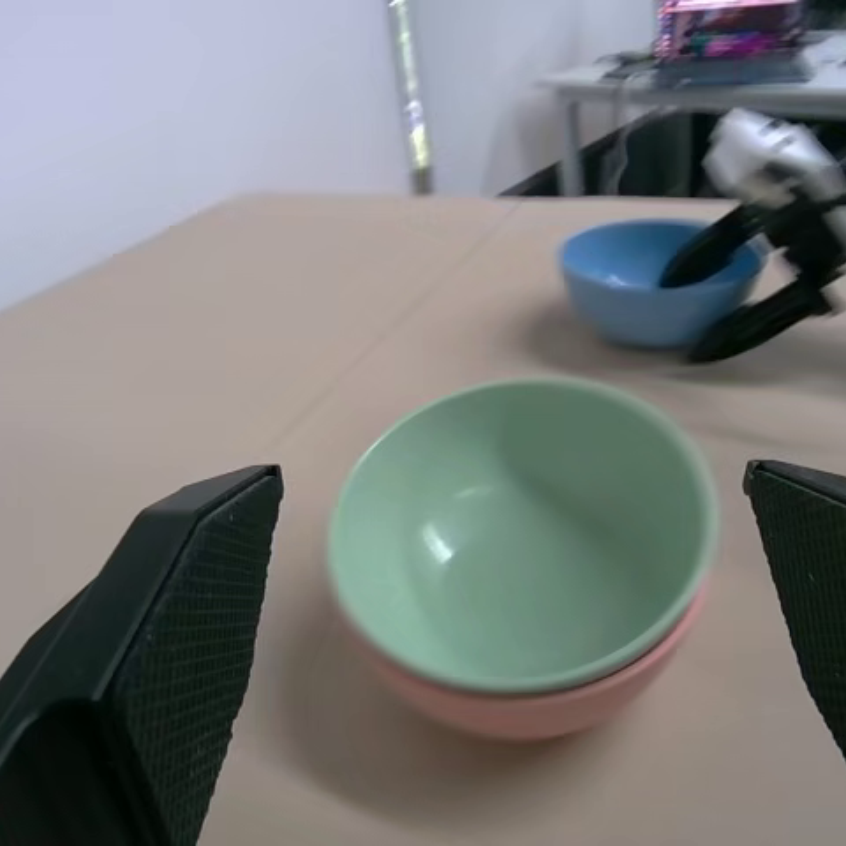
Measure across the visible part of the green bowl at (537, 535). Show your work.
Physical size ≈ 12.9 cm
Opposite edges: (328, 547), (717, 526)
Apparent size = √((717 - 328)² + (547 - 526)²) = 390 px
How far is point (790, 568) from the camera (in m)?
0.091
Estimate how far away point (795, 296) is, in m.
0.385
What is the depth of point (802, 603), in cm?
8.8
